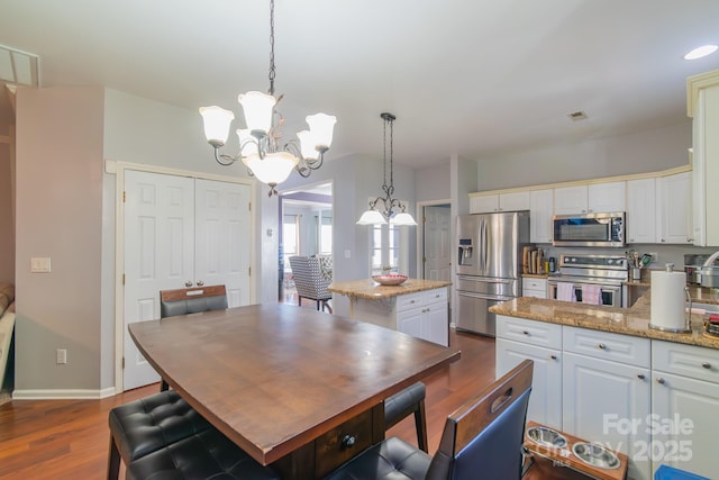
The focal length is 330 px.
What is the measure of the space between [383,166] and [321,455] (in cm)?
448

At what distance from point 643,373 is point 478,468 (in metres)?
1.43

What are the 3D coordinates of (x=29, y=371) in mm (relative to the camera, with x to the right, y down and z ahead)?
(-2701, 1077, 2686)

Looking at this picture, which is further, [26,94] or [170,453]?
[26,94]

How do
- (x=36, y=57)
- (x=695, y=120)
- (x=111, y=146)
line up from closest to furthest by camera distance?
(x=695, y=120) < (x=36, y=57) < (x=111, y=146)

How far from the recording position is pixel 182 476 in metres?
1.12

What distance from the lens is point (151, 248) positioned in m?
2.98

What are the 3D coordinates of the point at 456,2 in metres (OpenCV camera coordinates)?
(0.53, -1.30, 1.79)

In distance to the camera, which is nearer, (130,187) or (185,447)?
(185,447)

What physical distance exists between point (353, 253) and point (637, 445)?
3.52 m

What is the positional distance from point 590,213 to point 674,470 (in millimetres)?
3261

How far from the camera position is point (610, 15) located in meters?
1.89

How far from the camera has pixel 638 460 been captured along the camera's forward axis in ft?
5.48

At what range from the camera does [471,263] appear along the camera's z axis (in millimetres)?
4625

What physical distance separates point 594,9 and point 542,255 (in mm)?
3090

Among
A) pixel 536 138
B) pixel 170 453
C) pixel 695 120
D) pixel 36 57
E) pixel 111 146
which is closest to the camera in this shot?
pixel 170 453

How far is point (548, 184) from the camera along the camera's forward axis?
4.35 metres

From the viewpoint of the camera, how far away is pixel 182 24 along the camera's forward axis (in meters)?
1.97

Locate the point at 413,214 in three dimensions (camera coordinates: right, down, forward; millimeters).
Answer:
(957, -454, 5758)

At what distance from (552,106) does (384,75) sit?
1784mm

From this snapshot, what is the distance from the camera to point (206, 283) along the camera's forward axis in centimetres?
328

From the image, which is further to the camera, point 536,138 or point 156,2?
point 536,138

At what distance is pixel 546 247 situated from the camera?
4586 millimetres
